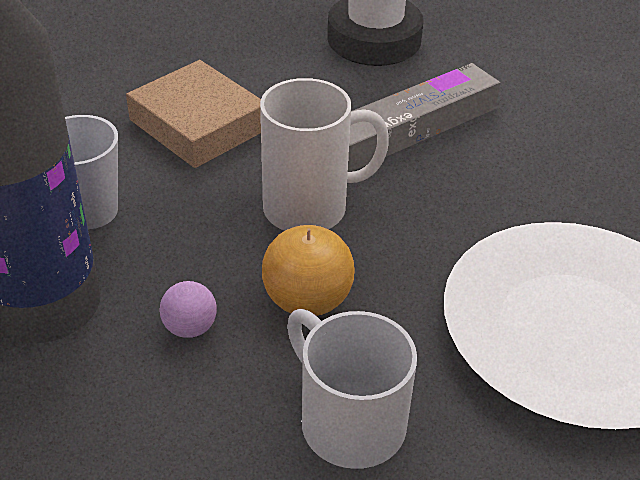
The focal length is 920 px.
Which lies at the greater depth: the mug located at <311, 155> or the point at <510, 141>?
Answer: point at <510, 141>
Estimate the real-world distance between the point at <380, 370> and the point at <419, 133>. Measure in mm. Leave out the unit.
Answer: 304
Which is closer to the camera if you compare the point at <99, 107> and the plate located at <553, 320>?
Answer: plate located at <553, 320>
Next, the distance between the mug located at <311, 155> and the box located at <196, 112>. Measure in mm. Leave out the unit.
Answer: 178
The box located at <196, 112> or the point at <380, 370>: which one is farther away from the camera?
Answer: box located at <196, 112>
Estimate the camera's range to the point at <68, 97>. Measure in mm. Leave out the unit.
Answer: 937
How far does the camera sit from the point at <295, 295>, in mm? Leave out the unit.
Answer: 689
